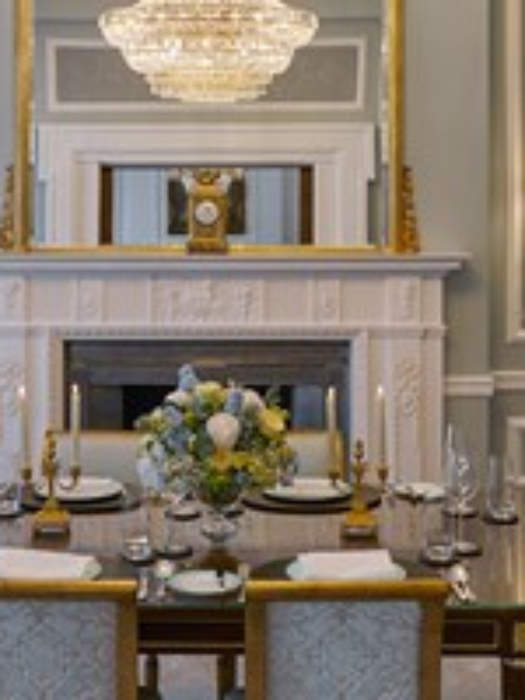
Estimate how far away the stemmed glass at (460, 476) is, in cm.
352.1
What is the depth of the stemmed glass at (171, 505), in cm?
346.3
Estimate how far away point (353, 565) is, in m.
3.018
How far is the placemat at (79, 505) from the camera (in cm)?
385.2
